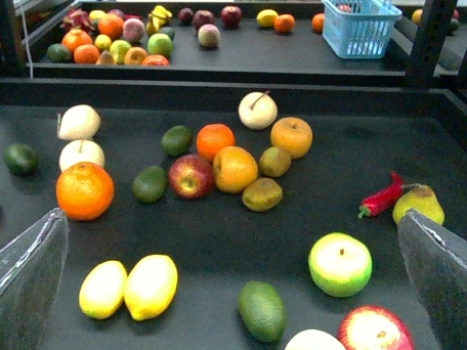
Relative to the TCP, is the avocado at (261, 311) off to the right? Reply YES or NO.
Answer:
YES
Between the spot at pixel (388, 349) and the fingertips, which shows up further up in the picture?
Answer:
In the picture, the fingertips appear further up.
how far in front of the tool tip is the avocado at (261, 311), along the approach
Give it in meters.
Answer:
That'd be 0.245 m.
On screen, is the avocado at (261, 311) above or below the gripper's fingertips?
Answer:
In the photo, the avocado at (261, 311) is below the gripper's fingertips.
